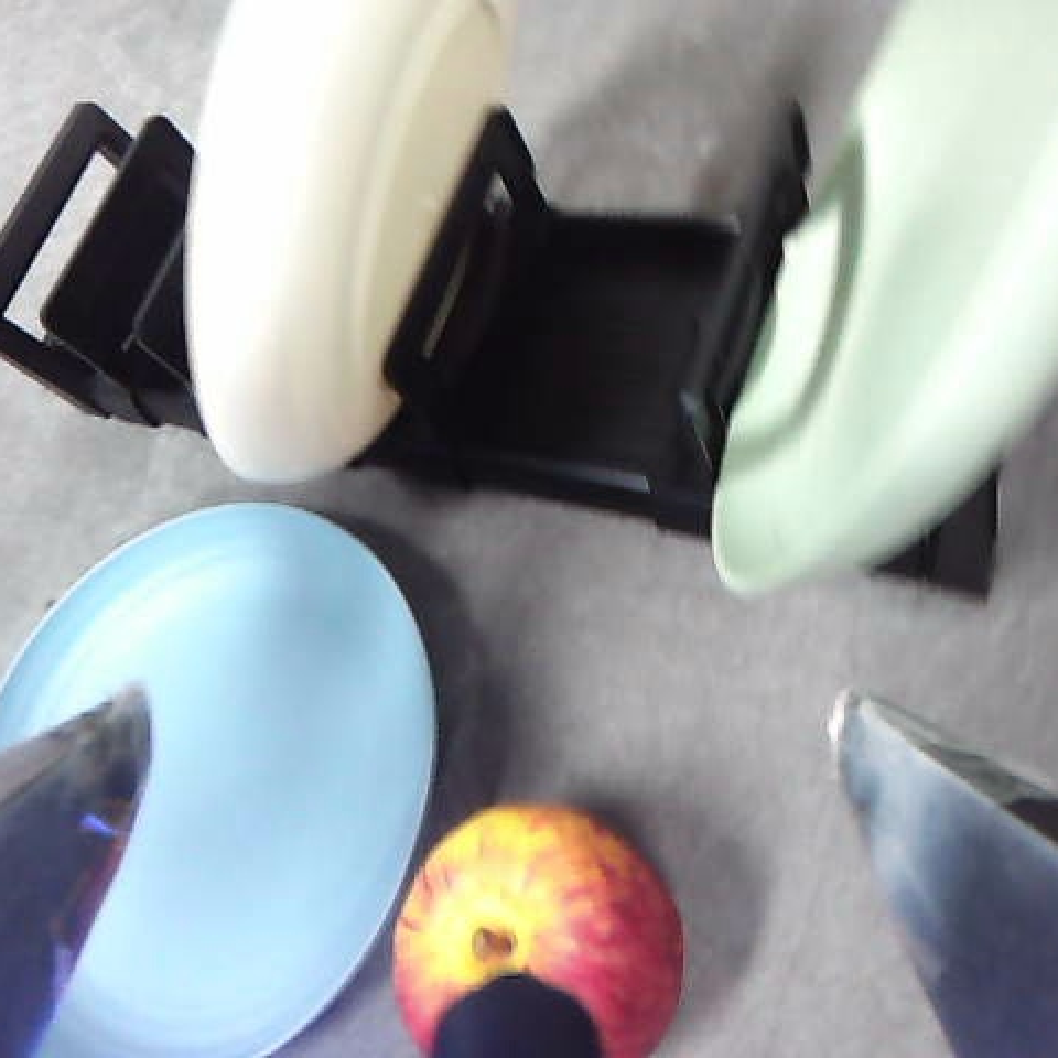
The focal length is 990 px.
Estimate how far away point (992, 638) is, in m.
0.280
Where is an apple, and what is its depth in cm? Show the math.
Location: (538, 913)
Endpoints: (396, 921), (684, 935)
Apparent span = sqrt((684 - 396)^2 + (935 - 921)^2) = 288 px
Actual span ≈ 7.4 cm
Depth = focal length * actual span / apparent span = 990 * 7.4 / 288 = 25.4 cm
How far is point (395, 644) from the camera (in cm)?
34.3
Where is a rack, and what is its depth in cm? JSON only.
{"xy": [594, 331], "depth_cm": 37.4}
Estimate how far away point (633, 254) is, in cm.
37.5
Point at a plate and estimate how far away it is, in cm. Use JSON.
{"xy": [243, 730], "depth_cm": 36.8}
